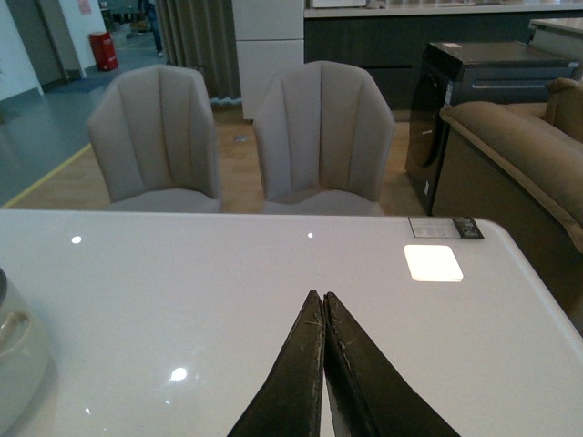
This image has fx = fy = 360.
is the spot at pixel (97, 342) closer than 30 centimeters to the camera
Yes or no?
no
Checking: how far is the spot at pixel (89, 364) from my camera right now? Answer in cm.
48.0
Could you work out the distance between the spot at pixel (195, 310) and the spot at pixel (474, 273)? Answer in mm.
479
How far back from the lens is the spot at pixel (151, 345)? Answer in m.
0.506
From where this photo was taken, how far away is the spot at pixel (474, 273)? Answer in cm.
63.5
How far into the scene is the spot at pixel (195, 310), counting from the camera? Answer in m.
0.564
